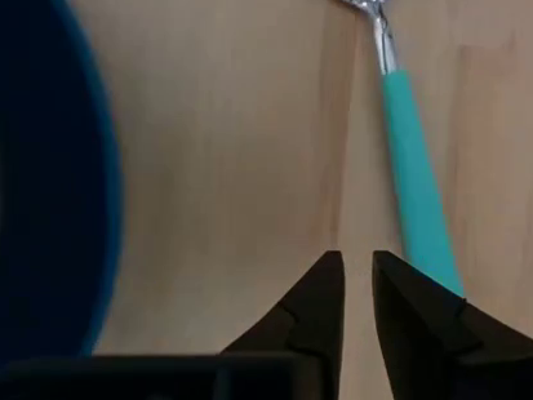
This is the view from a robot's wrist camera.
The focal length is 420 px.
Is the blue plate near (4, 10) right of the gripper or left of it?
left

Find the left/right offset of the teal-handled spoon relative to the tips of the gripper. (Unit: cm)
right: 3.2 cm

Distance from the jaw tips to the teal-handled spoon along the approach axis (cm)?
5.6 cm

